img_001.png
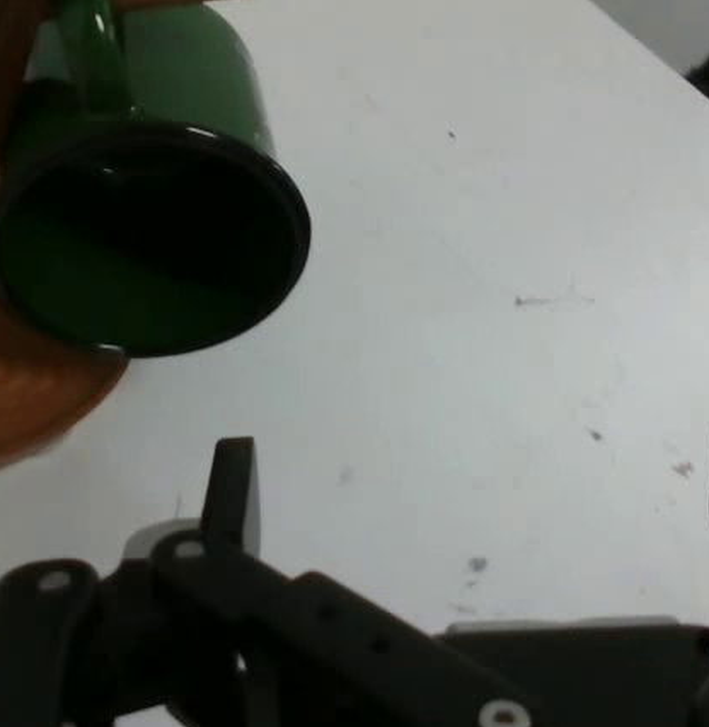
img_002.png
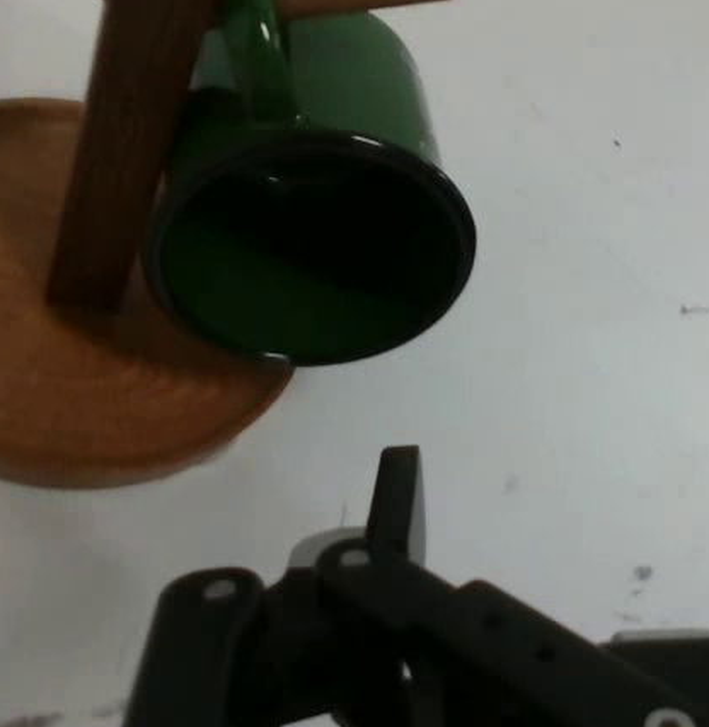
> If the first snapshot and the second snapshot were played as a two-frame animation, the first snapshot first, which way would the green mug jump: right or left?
Right
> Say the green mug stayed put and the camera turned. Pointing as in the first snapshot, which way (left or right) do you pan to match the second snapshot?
Left
